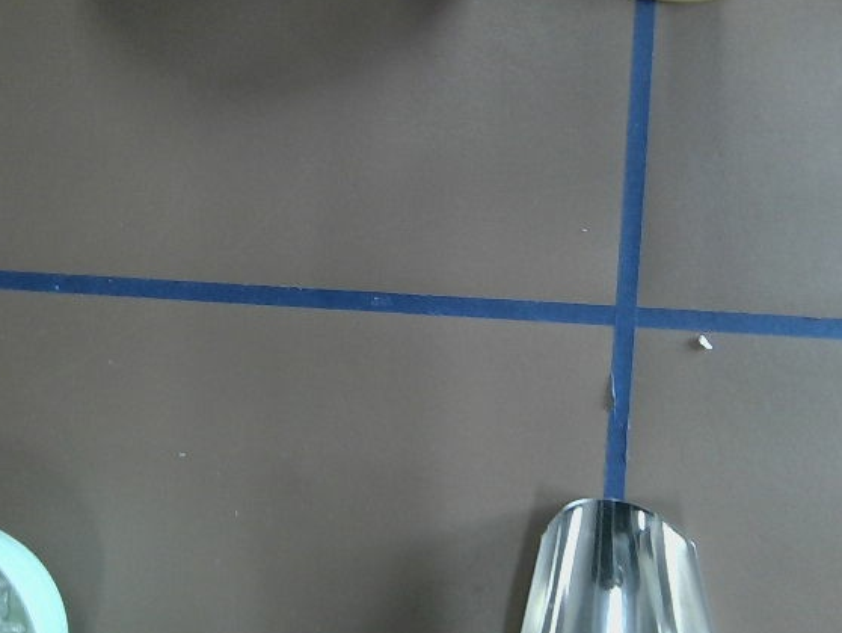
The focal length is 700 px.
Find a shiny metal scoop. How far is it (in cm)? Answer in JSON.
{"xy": [617, 623], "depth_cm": 31.5}
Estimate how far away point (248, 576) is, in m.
0.35
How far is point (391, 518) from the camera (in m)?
0.34
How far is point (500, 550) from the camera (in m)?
0.34
